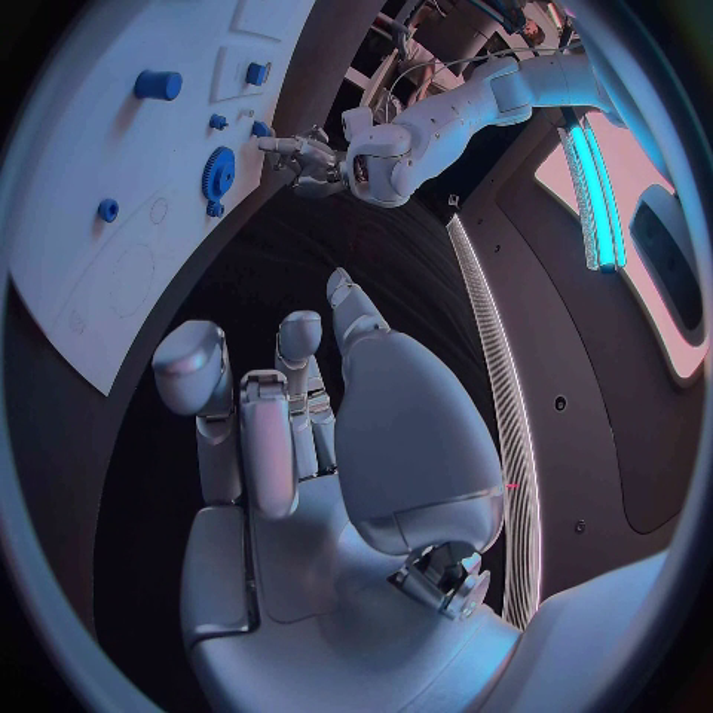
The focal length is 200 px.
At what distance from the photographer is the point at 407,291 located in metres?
1.21

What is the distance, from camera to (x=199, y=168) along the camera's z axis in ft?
0.51

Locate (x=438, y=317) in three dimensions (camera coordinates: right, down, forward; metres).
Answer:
(0.608, -0.224, 1.299)

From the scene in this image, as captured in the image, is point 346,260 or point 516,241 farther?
point 516,241

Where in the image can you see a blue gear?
(220, 174)

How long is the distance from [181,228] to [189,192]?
3.8cm

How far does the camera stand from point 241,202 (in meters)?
0.32

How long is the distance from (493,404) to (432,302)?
77.5cm

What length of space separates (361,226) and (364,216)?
151 mm

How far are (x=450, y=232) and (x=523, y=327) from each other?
5.687 feet

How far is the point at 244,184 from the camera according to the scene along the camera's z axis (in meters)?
0.28

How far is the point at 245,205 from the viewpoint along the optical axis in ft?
1.12

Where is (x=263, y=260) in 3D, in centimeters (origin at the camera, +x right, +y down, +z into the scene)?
(-35.9, -32.0, 74.5)

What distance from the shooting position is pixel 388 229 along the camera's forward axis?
4.718 feet

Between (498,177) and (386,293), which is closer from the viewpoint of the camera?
(386,293)

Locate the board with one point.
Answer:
(82, 195)

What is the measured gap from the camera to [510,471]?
933 millimetres

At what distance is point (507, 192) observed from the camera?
1.57m

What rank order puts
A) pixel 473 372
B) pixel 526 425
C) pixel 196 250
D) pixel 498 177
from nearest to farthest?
pixel 196 250
pixel 526 425
pixel 473 372
pixel 498 177
